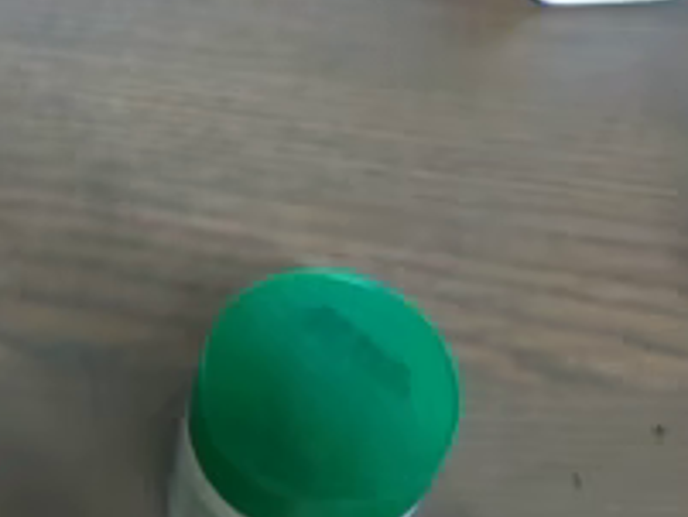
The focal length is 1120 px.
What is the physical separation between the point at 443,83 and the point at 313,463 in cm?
24.1

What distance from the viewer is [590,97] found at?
47.9 centimetres

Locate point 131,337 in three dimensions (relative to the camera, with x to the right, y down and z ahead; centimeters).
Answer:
(-7.1, 2.6, 36.4)

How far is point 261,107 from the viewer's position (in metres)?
0.436

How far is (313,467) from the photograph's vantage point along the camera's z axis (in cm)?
26.1

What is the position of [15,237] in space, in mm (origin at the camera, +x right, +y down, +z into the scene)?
(-114, -7, 377)

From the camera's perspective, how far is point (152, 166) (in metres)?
0.408

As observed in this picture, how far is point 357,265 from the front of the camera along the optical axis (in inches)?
15.80

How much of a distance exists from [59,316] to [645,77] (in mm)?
277

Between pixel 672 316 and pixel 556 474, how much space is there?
0.086 meters

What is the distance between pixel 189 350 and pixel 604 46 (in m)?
0.246

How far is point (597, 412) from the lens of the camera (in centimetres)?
38.7

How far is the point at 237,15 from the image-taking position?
0.464 meters

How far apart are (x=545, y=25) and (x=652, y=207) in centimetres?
10.2

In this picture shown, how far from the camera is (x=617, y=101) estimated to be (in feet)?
1.578

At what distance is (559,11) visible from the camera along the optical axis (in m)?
0.507

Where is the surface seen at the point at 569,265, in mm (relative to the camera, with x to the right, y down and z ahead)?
(83, 3, 422)
